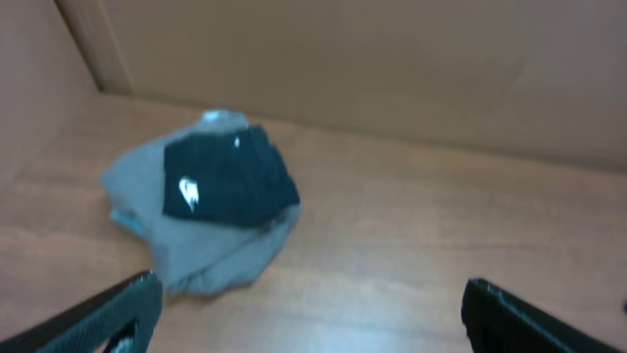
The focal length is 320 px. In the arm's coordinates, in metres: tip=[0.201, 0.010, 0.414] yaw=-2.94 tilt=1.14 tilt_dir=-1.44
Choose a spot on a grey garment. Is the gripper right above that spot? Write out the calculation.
Grey garment: at (212, 256)
Spot straight below the gripper: below the picture
Gap right in the picture ≈ -0.099 m
Gap up in the picture ≈ 0.164 m
Picture right, in the arm's axes = (cos(yaw), sin(yaw)) = (cos(-2.94), sin(-2.94)) = (-0.980, -0.200)
Picture up, in the arm's axes = (-sin(yaw), cos(yaw)) = (0.200, -0.980)
Move = gap right · picture right + gap up · picture up = -0.099 · (-0.980, -0.200) + 0.164 · (0.200, -0.980) = (0.130, -0.141) m
Goal = tip + move = (0.201, 0.010) + (0.130, -0.141) = (0.331, -0.131) m
Length of the move = √(0.130² + (-0.141)²) = 0.192 m
Lined up (within 0.02 m)? 0.192 ≥ 0.02, so no
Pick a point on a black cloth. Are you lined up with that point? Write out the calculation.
Black cloth: at (227, 166)
Spot straight below the gripper: below the picture
Gap right in the picture ≈ -0.095 m
Gap up in the picture ≈ 0.292 m
Picture right, in the arm's axes = (cos(yaw), sin(yaw)) = (cos(-2.94), sin(-2.94)) = (-0.980, -0.200)
Picture up, in the arm's axes = (-sin(yaw), cos(yaw)) = (0.200, -0.980)
Move = gap right · picture right + gap up · picture up = -0.095 · (-0.980, -0.200) + 0.292 · (0.200, -0.980) = (0.151, -0.267) m
Goal = tip + move = (0.201, 0.010) + (0.151, -0.267) = (0.352, -0.257) m
Length of the move = √(0.151² + (-0.267)²) = 0.307 m
Lined up (within 0.02 m)? 0.307 ≥ 0.02, so no
